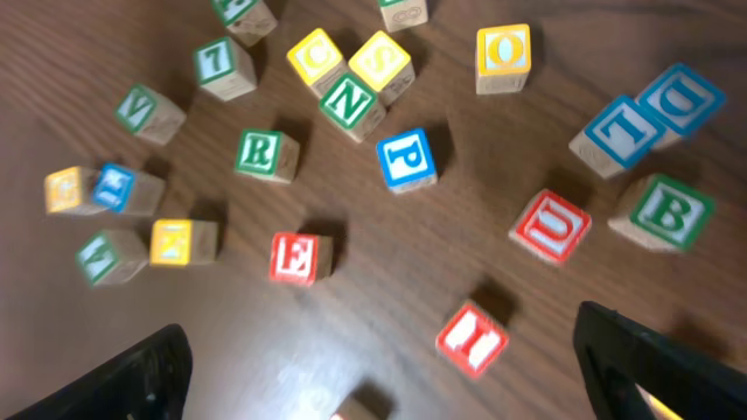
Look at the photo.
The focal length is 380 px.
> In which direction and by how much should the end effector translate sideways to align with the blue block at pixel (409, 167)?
right: 2.2cm
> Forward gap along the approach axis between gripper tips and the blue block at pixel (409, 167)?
14.4cm
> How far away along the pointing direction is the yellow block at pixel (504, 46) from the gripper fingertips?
16.8cm
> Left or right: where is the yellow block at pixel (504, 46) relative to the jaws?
right
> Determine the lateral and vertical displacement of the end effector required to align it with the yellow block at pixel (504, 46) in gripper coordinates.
right: 7.7cm, up: 6.6cm
